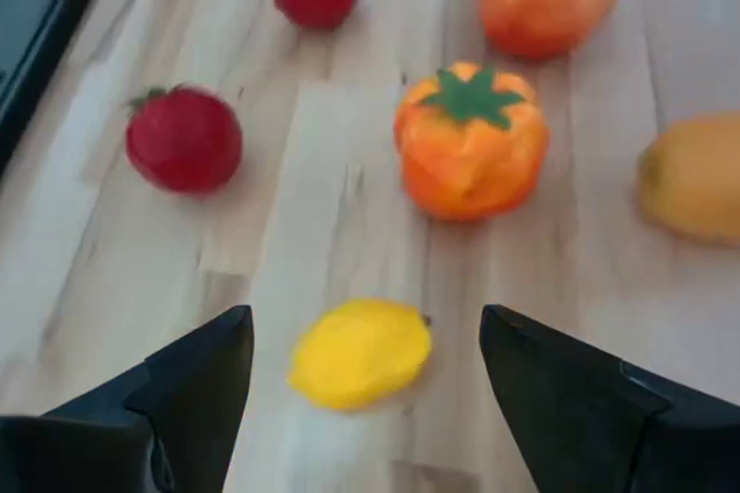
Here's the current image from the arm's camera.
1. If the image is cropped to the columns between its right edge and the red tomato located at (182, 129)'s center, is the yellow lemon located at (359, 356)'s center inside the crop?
Yes
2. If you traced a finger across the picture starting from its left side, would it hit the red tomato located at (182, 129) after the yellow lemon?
No
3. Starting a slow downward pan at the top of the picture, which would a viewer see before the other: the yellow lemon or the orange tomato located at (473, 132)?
The orange tomato
